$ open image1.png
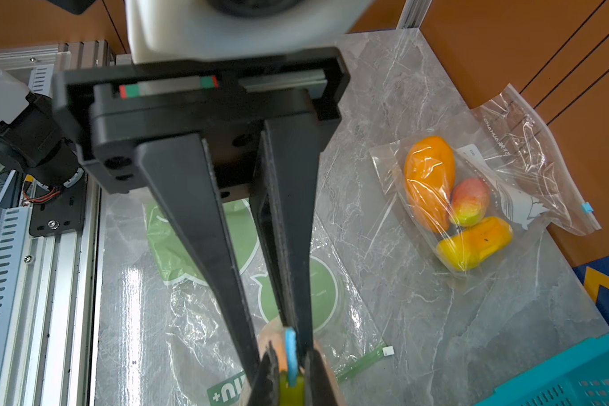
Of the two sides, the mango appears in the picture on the right.
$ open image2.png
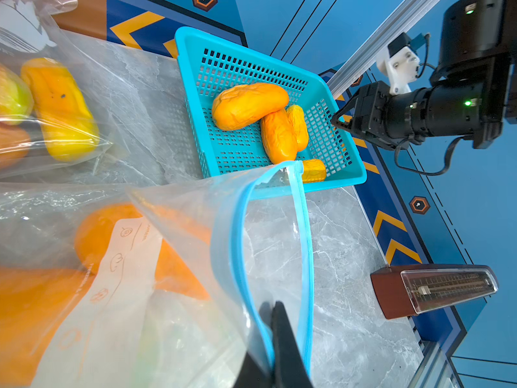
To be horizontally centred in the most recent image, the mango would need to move right.
